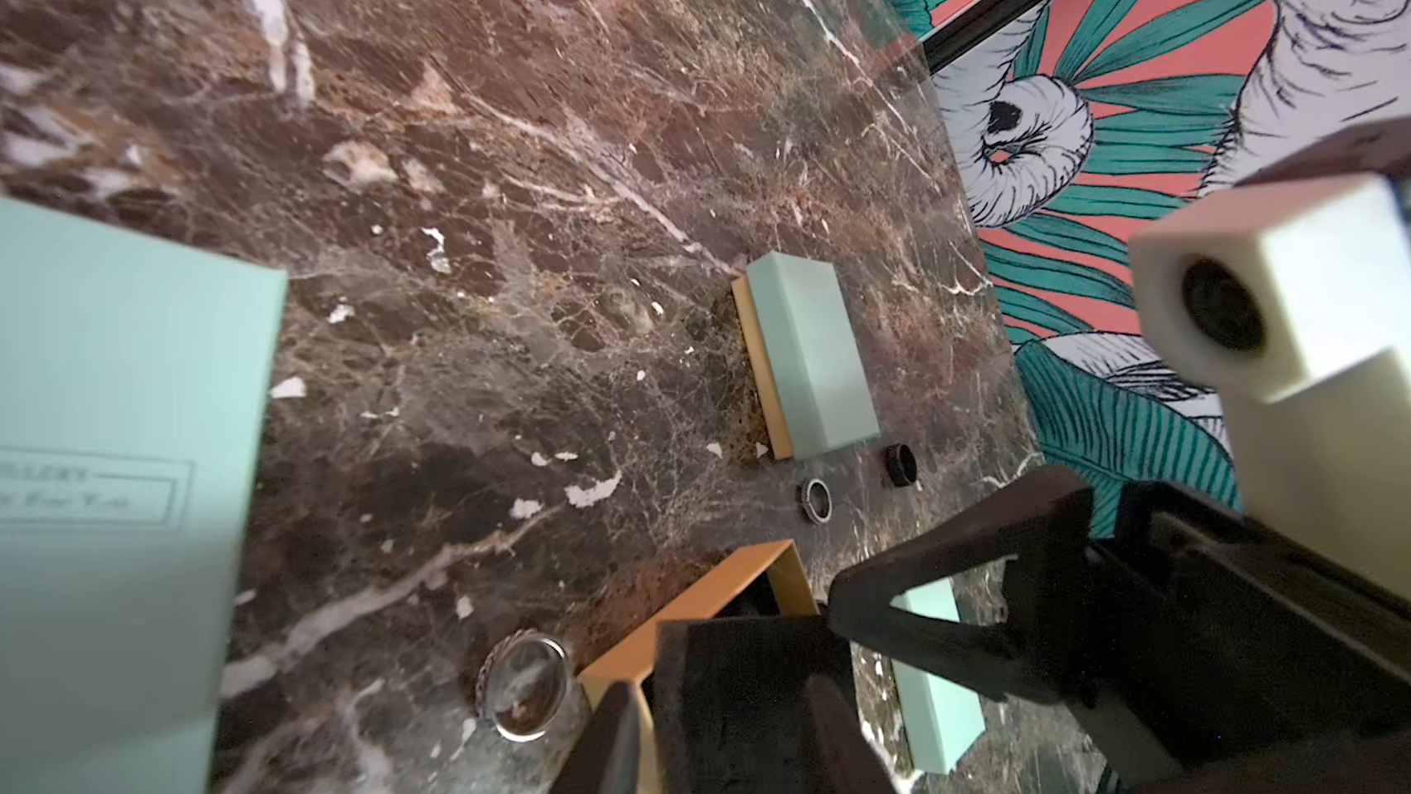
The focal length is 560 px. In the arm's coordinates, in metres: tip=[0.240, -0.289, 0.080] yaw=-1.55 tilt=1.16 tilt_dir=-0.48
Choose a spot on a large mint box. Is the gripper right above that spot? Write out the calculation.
Large mint box: at (107, 334)
Spot straight below the gripper: (510, 702)
Error right in the image ≈ -0.089 m
Error up in the image ≈ 0.047 m
Image right, in the arm's axes = (cos(yaw), sin(yaw)) = (cos(-1.55), sin(-1.55)) = (0.021, -1.000)
Image up, in the arm's axes = (-sin(yaw), cos(yaw)) = (1.000, 0.021)
Move = error right · image right + error up · image up = -0.089 · (0.021, -1.000) + 0.047 · (1.000, 0.021) = (0.045, 0.090) m
New position = tip + move = (0.240, -0.289) + (0.045, 0.090) = (0.285, -0.199) m
Length of the move = √(0.045² + 0.090²) = 0.101 m
Lined up (within 0.02 m)? 0.101 ≥ 0.02, so no
